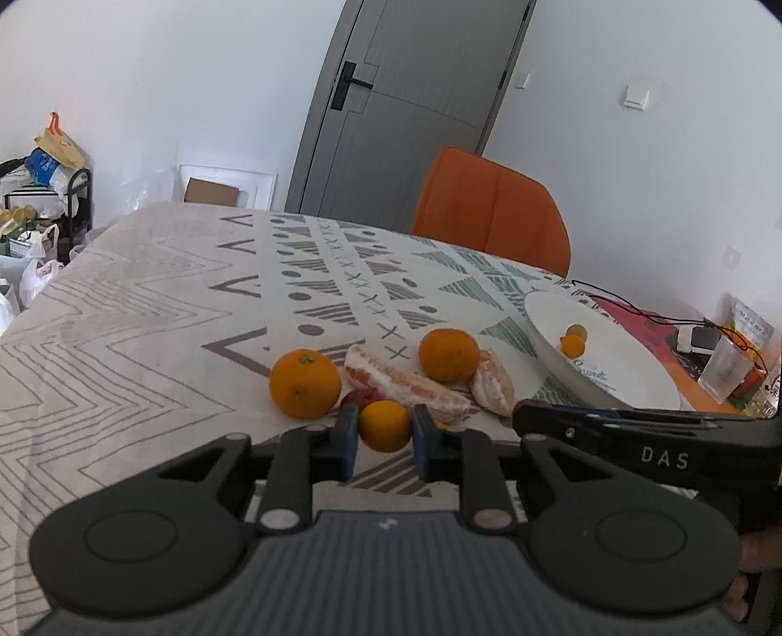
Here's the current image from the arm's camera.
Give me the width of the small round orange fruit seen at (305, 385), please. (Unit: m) 0.037
